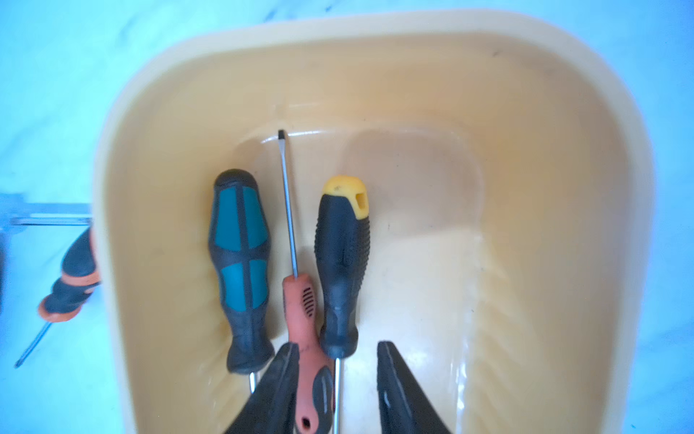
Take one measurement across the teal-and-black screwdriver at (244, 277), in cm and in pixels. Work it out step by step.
Actual span: about 9.9 cm
Edges: (228, 170), (258, 370)
Apparent span = sqrt((258 - 228)^2 + (370 - 170)^2) = 202 px
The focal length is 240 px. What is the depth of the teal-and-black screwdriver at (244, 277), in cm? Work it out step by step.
Distance from the camera = focal length * actual span / apparent span = 240 * 9.9 / 202 = 11.8 cm
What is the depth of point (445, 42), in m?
0.065
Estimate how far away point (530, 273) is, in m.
0.096
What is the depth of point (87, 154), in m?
0.149
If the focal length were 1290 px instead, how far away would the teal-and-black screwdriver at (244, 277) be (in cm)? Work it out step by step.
Distance from the camera = focal length * actual span / apparent span = 1290 * 9.9 / 202 = 63.2 cm
